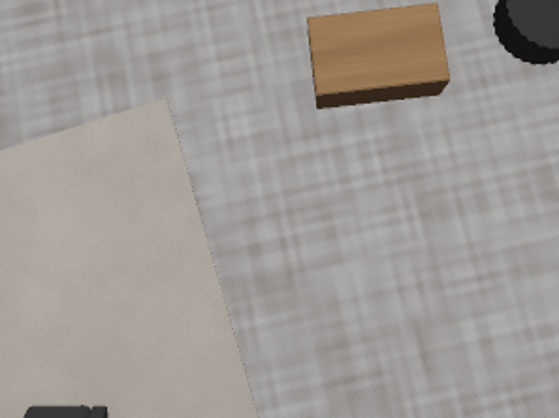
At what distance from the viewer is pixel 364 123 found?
28.3 centimetres

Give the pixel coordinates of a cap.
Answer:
(548, 12)

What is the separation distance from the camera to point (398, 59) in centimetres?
25.8

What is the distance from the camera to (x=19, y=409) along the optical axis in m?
0.28

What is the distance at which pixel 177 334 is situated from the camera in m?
0.28

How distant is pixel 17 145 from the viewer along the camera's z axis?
291mm

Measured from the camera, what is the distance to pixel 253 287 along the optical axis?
0.919 feet

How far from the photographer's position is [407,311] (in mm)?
275

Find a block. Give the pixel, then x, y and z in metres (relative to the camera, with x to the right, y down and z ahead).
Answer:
[377,55], at (0.038, -0.060, 0.259)

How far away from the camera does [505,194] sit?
27.6cm
